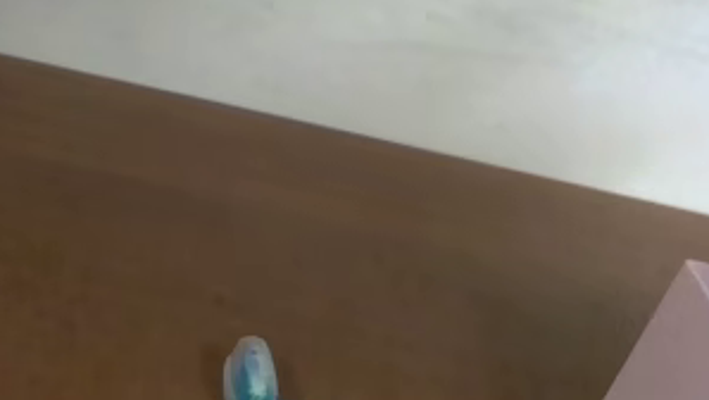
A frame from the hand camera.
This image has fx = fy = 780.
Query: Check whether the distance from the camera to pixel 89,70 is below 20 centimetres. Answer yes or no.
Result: No
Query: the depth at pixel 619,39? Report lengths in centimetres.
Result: 60 centimetres
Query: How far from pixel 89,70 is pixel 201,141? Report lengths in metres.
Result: 0.13 metres
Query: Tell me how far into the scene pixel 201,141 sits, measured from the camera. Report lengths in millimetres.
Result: 556 millimetres
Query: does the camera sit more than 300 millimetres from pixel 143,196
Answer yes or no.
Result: Yes
